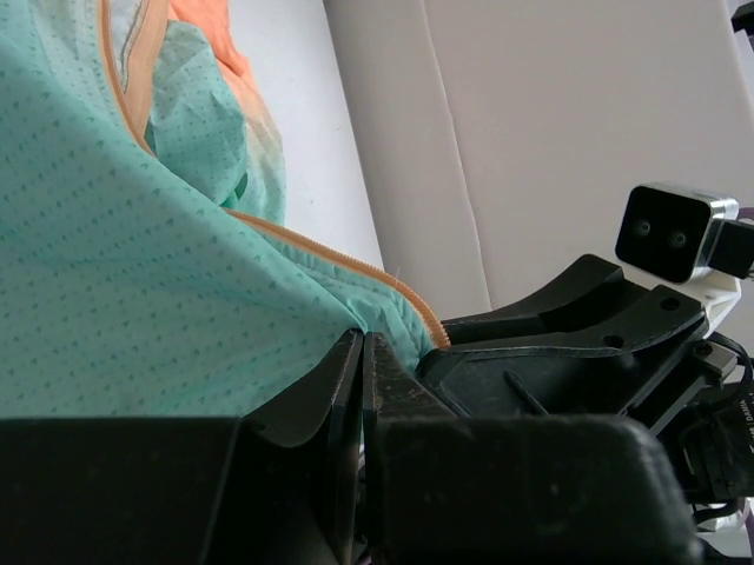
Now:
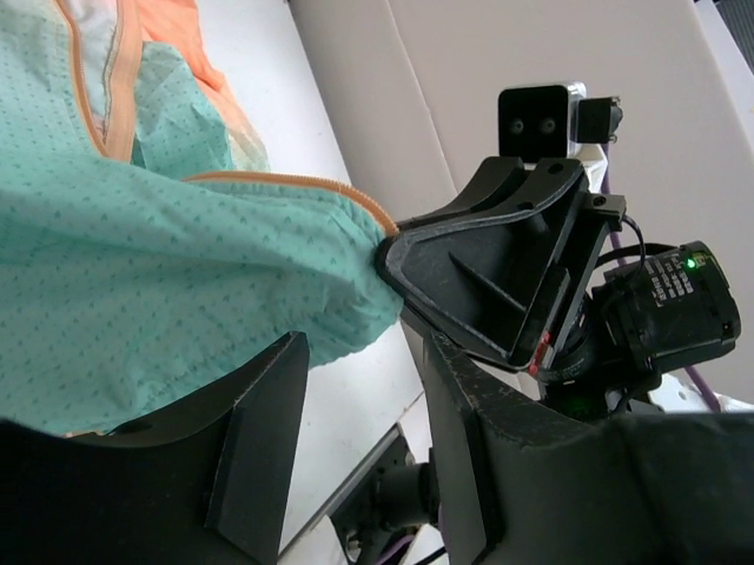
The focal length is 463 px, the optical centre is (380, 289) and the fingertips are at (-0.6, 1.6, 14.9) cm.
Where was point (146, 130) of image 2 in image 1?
[161, 113]
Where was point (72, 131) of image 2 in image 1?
[102, 104]
